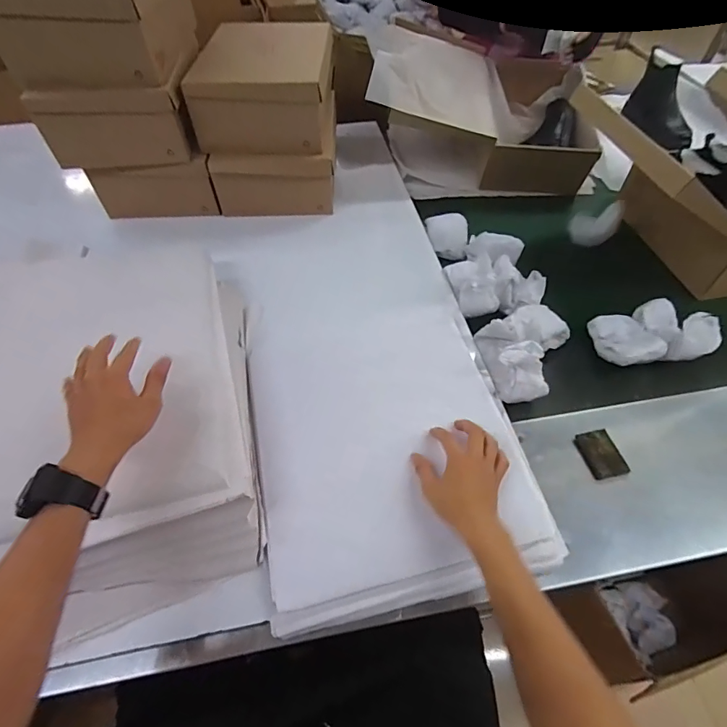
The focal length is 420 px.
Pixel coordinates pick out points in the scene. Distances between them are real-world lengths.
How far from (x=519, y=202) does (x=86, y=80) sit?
1.037m

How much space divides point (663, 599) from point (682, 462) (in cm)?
78.2

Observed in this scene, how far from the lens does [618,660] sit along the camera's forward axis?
0.855 metres

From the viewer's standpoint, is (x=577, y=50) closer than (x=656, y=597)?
Yes

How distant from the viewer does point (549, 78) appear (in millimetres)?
1141

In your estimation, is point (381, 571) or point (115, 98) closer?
point (381, 571)

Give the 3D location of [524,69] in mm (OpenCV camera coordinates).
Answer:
(434, -795, 1145)

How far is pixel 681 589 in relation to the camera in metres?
1.078

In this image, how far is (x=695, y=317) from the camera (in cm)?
72.2

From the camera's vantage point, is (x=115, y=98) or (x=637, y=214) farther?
(x=637, y=214)

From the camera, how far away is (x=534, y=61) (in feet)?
3.692

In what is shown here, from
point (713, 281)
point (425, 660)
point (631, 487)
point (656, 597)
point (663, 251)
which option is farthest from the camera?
point (656, 597)

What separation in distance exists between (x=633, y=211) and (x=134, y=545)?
1.193m

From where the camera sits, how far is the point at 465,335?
74.7 centimetres

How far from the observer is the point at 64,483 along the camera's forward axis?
39.0 centimetres

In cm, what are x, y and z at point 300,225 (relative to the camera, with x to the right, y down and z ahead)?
(-14.3, -31.6, 97.2)

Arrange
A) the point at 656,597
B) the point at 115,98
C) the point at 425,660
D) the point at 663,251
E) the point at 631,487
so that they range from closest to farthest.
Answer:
the point at 425,660, the point at 631,487, the point at 115,98, the point at 663,251, the point at 656,597

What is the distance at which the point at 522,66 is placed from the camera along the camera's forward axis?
45.06 inches

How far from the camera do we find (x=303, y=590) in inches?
20.11

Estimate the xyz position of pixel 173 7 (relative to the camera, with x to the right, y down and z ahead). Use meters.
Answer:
(-0.356, -0.668, 0.796)

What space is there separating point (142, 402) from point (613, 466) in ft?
2.097

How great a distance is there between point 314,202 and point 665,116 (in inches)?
39.40

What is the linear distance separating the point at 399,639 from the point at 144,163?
37.49 inches
